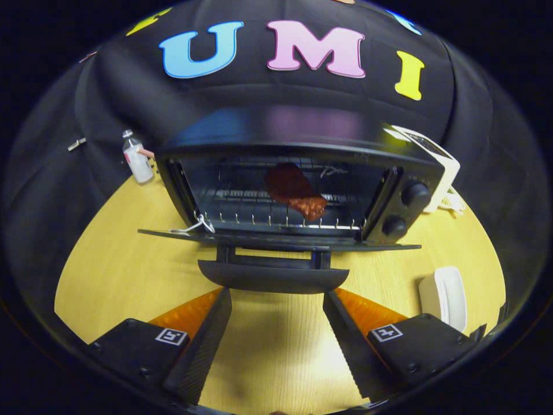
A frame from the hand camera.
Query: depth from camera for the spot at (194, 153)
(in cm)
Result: 16.3cm
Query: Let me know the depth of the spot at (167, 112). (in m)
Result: 0.529m
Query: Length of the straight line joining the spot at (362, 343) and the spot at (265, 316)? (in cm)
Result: 16.3cm
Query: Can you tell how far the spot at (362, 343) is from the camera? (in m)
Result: 0.059m
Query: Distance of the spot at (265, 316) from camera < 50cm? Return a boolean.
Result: true
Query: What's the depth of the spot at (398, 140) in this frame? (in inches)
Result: 7.2in
